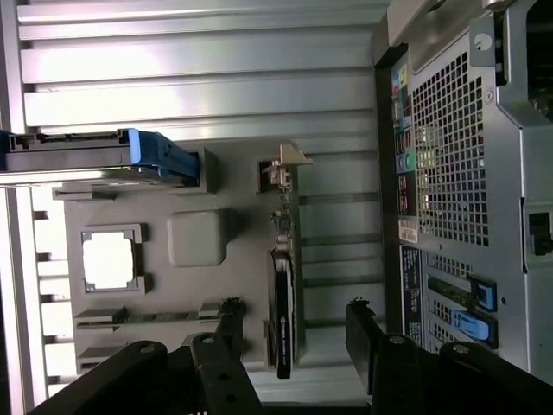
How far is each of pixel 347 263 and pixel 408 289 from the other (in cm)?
5.9

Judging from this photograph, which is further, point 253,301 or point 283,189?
point 253,301

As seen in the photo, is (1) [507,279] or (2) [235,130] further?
(2) [235,130]

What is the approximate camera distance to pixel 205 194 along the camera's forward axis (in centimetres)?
31.6

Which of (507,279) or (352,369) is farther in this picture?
(352,369)

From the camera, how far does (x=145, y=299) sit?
12.51 inches

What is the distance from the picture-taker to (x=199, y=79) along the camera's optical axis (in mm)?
319

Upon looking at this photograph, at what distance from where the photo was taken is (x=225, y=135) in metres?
0.32

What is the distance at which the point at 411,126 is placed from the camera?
26.9cm

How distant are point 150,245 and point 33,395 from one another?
7.57 inches

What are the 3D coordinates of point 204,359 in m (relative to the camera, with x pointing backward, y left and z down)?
(-0.091, 0.019, 0.040)

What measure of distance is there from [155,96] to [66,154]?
174 millimetres

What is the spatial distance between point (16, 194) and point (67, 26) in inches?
6.56

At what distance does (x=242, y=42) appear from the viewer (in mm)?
317

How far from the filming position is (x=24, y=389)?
0.33m

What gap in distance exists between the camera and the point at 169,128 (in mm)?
321

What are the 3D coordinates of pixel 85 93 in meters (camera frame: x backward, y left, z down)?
(-0.320, 0.180, -0.112)

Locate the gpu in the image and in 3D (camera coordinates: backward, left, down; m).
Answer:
[282,316], at (-0.245, -0.005, 0.075)
